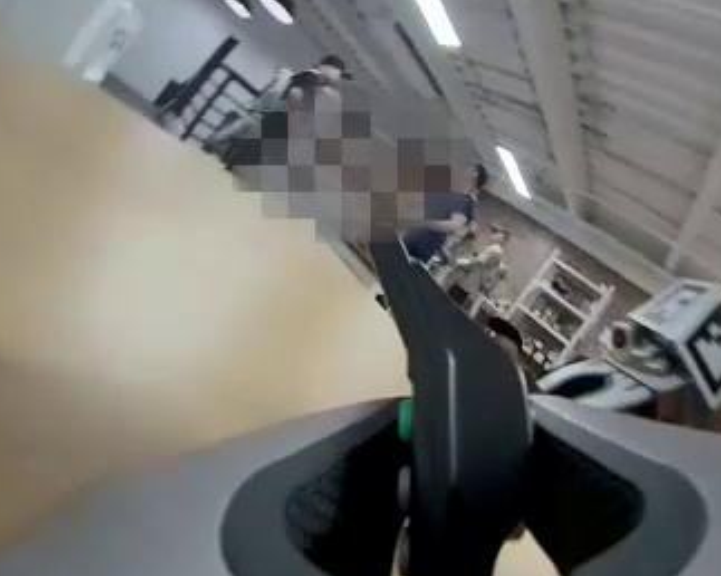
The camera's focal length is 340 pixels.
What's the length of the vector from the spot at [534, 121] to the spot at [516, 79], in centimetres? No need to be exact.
~65 cm
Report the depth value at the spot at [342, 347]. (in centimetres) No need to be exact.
~50 cm
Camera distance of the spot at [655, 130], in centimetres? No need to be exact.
~196 cm
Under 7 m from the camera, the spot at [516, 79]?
Yes
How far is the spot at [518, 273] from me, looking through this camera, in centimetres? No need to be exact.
~433 cm
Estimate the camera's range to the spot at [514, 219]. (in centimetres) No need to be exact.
~456 cm
